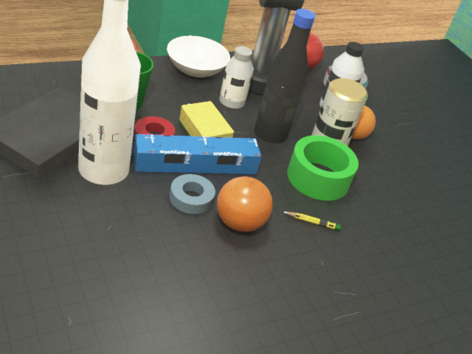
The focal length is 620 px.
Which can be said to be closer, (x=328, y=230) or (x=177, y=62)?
(x=328, y=230)

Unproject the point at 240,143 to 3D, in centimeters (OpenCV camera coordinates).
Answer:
(0.8, -5.3, 99.0)

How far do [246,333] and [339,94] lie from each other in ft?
1.408

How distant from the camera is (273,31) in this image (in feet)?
3.621

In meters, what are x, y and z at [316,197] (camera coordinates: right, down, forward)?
(0.127, 0.032, 0.984)

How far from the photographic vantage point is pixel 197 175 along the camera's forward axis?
37.16 inches

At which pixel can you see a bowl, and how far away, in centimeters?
(198, 55), 122.3 centimeters

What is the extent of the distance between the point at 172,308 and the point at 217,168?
0.272 m

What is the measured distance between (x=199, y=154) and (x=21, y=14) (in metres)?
1.746

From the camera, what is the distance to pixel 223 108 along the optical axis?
3.674 feet

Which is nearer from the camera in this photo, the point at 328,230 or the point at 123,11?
the point at 123,11

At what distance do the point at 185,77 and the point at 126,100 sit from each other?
357 millimetres

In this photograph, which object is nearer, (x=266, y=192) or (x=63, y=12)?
(x=266, y=192)

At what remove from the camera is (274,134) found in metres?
1.060

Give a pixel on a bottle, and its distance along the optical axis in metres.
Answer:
(237, 79), 1.086 metres

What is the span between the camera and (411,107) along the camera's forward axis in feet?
4.104

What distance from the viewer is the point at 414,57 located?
4.650 feet

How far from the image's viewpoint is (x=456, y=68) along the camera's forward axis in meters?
1.415

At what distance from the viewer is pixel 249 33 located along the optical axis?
8.669ft
